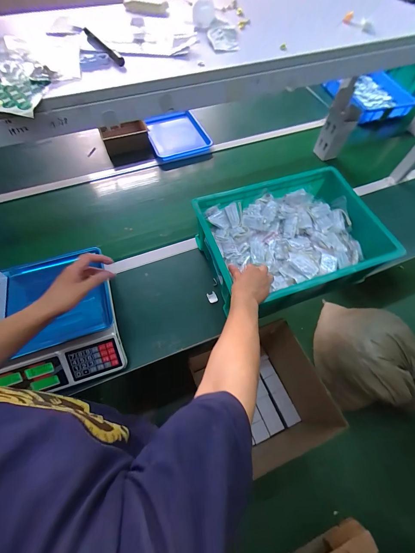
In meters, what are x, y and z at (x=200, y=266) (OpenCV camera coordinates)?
(-0.024, -0.033, 0.798)

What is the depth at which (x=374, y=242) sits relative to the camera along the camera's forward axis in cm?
69.8

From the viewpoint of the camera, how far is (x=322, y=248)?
2.360 feet

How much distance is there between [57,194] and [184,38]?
29.62 inches

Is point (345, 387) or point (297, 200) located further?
point (345, 387)

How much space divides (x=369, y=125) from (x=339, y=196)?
2.992ft

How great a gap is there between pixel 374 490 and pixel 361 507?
9.2 cm

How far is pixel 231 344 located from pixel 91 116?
0.46 meters

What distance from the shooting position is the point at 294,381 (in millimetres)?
1162

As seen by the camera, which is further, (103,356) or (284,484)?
(284,484)

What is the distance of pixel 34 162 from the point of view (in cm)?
117.0

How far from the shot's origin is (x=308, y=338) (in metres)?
1.48

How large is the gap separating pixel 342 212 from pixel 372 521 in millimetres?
1298

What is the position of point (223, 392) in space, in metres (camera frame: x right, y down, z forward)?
(0.018, 0.137, 0.284)

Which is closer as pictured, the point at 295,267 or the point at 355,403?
the point at 295,267

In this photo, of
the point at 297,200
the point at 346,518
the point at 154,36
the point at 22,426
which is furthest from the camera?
the point at 346,518

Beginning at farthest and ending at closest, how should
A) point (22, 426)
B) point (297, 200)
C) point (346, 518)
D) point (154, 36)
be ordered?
1. point (346, 518)
2. point (297, 200)
3. point (154, 36)
4. point (22, 426)

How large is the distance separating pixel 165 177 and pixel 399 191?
38.86 inches

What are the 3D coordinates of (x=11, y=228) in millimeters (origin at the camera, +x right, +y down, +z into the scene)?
(-761, -188, 934)

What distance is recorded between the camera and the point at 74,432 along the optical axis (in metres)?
0.19

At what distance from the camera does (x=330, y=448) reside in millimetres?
1201

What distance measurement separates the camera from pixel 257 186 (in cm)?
72.9

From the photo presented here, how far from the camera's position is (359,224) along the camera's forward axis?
0.72 m
